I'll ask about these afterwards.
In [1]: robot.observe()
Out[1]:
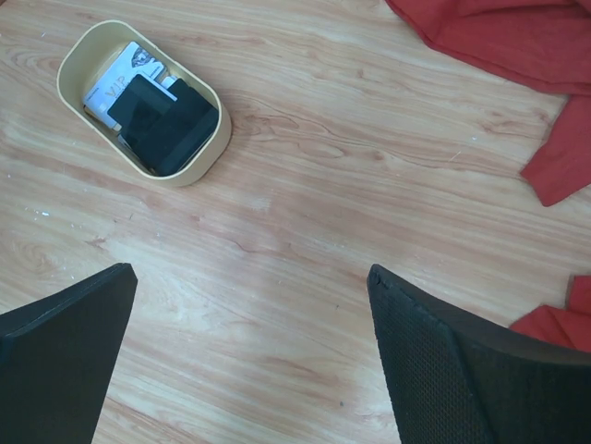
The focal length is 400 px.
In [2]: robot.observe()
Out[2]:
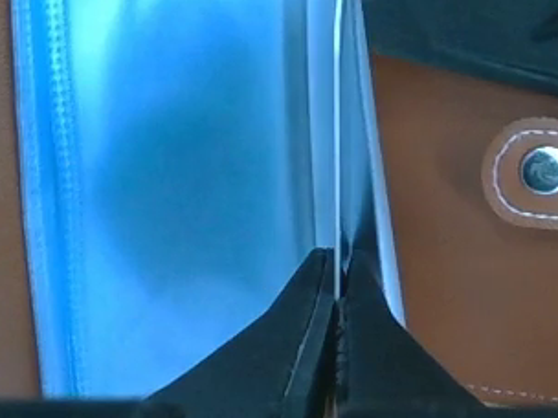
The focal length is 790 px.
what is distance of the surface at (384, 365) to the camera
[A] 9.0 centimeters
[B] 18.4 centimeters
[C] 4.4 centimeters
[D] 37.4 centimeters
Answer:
A
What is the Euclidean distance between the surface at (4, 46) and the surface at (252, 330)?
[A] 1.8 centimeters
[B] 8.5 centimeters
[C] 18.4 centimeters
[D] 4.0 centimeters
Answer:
B
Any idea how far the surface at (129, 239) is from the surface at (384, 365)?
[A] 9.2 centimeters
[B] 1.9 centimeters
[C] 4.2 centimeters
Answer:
A
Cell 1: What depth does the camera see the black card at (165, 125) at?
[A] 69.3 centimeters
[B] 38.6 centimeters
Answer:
B
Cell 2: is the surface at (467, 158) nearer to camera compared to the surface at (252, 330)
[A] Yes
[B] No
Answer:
B
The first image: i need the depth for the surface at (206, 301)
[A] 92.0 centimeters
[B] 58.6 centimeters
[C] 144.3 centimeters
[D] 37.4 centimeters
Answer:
D
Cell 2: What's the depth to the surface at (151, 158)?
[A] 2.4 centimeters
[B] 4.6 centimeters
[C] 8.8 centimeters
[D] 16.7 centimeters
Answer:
D
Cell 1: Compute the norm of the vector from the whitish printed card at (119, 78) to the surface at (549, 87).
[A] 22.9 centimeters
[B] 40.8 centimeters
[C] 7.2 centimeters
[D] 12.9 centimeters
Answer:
B
